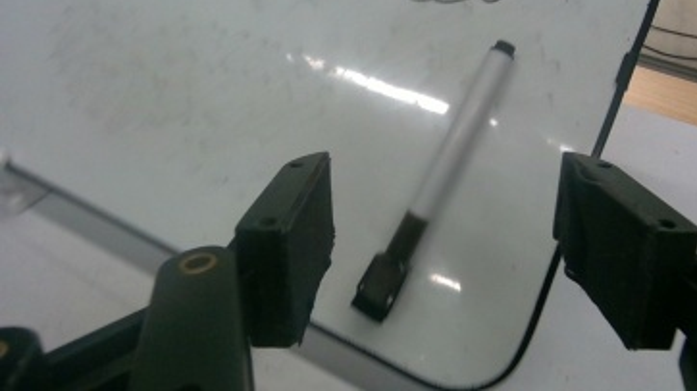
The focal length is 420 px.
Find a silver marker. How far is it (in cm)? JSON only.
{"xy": [461, 145], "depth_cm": 17.0}
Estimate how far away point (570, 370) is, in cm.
20.2
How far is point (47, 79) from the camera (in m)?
0.226
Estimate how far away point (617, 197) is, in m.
0.082
